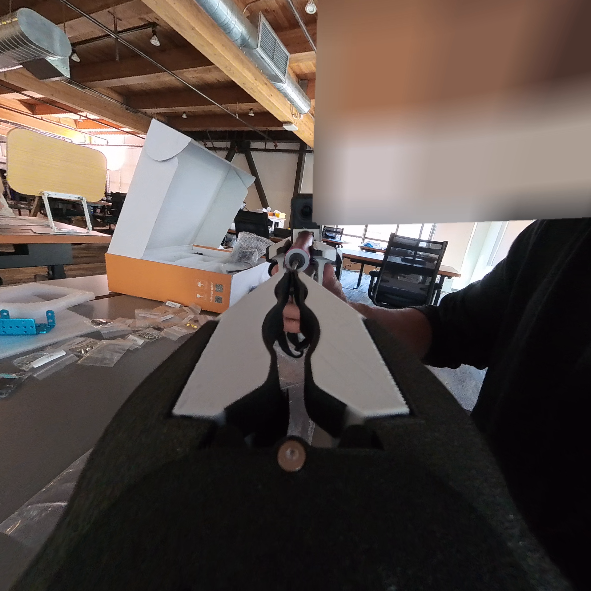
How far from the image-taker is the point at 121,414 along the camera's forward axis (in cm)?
6.3

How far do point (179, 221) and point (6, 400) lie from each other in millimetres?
547

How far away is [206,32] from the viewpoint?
2.736 meters

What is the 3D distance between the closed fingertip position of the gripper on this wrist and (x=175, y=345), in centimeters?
30.7

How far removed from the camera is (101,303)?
48.6 cm

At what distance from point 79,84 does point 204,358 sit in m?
7.643

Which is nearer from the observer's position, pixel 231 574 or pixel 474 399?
pixel 231 574

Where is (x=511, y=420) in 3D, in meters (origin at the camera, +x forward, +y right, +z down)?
(0.224, 0.196, 0.113)

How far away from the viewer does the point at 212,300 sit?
51.2 cm

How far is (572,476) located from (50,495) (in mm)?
365

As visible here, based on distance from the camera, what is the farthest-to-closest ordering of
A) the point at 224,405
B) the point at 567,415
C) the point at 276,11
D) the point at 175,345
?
the point at 276,11, the point at 175,345, the point at 567,415, the point at 224,405

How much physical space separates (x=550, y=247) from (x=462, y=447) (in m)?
0.290

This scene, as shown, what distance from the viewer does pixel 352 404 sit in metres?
0.066

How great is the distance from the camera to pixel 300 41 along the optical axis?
3.277 meters

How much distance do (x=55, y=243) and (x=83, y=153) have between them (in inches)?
16.06

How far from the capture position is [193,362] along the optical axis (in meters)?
0.077

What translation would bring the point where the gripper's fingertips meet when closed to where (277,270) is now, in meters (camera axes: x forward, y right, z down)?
(0.128, -0.021, -0.014)

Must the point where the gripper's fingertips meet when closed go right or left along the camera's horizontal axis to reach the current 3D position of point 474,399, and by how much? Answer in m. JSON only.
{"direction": "right", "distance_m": 1.212}

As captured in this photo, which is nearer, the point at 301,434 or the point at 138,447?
the point at 138,447

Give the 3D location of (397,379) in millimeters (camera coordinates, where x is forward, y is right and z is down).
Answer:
(72, 30, 24)

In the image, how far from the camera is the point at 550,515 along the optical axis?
0.596 feet

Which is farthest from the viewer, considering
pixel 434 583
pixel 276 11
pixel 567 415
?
pixel 276 11

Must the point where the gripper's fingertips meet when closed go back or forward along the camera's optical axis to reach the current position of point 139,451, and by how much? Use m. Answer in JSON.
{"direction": "back", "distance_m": 0.097}

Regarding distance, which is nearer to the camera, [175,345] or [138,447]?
[138,447]

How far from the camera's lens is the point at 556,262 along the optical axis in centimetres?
22.9

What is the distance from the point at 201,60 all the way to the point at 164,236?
16.345ft

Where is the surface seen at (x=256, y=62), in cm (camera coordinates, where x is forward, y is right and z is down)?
(305.0, -48.3, -286.1)
